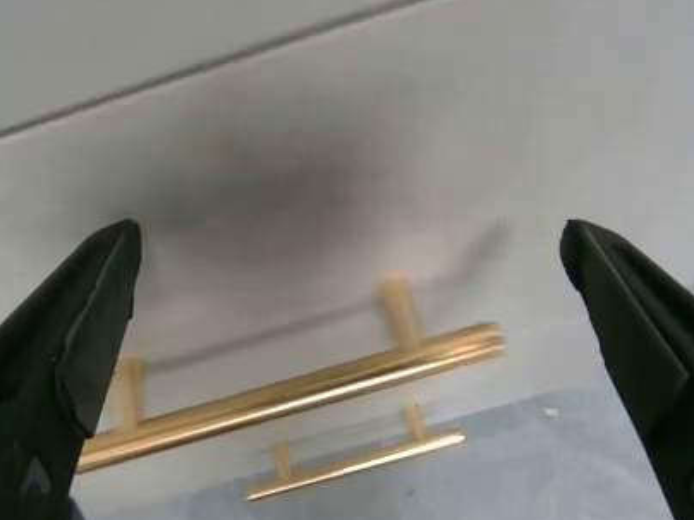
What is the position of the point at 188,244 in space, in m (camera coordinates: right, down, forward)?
(-0.053, -0.005, 0.183)

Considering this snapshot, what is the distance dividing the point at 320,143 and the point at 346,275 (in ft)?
0.264

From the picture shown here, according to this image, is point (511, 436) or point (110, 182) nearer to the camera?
point (110, 182)

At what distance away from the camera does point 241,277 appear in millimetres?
208

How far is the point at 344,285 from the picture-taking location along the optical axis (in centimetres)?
23.6

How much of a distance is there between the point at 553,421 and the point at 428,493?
15.8cm

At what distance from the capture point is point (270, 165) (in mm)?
163

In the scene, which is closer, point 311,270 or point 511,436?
point 311,270

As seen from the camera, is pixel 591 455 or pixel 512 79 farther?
pixel 591 455

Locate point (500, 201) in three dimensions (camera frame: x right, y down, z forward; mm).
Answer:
(56, -21, 210)

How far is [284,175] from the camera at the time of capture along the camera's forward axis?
0.555ft

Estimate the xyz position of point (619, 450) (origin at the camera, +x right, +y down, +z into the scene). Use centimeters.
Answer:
(28.5, 20.0, 61.4)

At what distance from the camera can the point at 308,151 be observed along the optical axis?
0.534 ft

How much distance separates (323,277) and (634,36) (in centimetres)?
13.0

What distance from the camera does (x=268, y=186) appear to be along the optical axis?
17.1 centimetres

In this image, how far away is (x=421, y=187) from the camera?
192mm

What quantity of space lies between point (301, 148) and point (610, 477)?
0.587 m

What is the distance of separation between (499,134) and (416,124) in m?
0.030

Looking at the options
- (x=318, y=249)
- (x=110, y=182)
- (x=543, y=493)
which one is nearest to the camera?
(x=110, y=182)

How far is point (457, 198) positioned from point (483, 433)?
0.499 m

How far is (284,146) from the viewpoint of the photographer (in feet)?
0.520

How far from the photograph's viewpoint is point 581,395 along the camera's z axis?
640 millimetres

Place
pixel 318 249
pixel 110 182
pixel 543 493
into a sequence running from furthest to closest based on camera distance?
pixel 543 493 → pixel 318 249 → pixel 110 182
